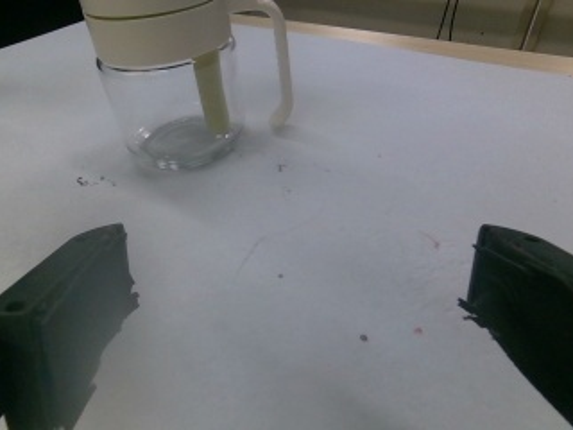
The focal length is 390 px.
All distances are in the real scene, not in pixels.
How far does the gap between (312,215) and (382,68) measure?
209 mm

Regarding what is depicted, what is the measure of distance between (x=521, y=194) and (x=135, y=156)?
233 mm

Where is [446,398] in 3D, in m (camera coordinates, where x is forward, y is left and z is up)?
(0.138, -0.055, -0.064)

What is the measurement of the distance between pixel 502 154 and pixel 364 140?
84 millimetres

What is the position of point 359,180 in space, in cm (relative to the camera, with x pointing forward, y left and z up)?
(23.4, -4.2, 2.1)

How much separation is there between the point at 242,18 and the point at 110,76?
14.63 inches

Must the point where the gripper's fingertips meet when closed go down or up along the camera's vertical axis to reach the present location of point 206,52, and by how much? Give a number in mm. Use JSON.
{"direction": "up", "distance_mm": 95}

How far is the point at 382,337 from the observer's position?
0.16 m

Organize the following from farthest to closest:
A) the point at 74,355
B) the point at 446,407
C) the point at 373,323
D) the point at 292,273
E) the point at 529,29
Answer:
the point at 529,29
the point at 292,273
the point at 373,323
the point at 446,407
the point at 74,355

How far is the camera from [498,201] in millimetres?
214

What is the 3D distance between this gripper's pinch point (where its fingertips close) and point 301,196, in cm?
11.3

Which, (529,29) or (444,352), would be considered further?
(529,29)

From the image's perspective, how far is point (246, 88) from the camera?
0.34 meters

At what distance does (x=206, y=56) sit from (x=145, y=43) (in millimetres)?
32

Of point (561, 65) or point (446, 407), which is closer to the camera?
point (446, 407)

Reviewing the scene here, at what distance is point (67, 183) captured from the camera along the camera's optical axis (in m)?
0.24

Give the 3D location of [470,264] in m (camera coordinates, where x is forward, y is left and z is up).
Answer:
(0.183, -0.083, -0.023)

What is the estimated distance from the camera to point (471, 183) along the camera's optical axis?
8.92 inches

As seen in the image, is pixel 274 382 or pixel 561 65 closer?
pixel 274 382

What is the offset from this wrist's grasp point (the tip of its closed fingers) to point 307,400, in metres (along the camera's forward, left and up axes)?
(0.026, -0.005, -0.059)

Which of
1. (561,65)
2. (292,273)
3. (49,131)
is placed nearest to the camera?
(292,273)

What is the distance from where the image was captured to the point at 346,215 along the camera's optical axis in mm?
210

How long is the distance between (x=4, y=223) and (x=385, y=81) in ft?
0.98

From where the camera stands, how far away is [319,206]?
0.711 feet

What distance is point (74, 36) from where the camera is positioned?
498 mm

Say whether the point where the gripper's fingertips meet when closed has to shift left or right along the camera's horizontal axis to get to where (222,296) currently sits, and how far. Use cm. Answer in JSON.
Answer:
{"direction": "left", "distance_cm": 3.0}

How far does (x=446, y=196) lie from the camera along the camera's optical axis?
0.720ft
